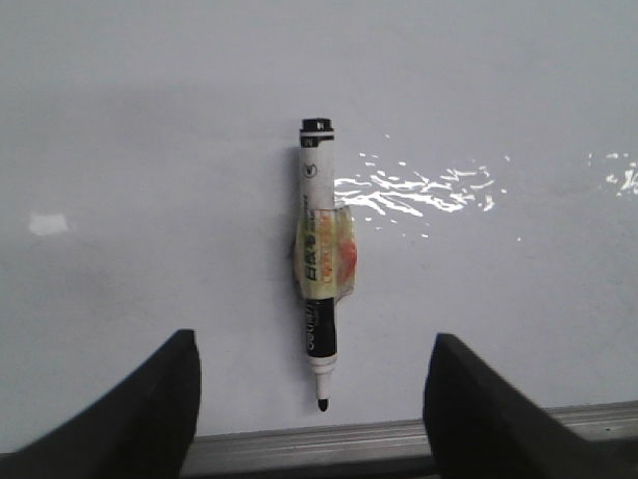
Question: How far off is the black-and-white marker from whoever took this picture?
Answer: 22.9cm

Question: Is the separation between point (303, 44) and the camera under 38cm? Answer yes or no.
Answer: Yes

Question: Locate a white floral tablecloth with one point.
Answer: Not in the image

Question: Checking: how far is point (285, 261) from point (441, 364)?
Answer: 15.6cm

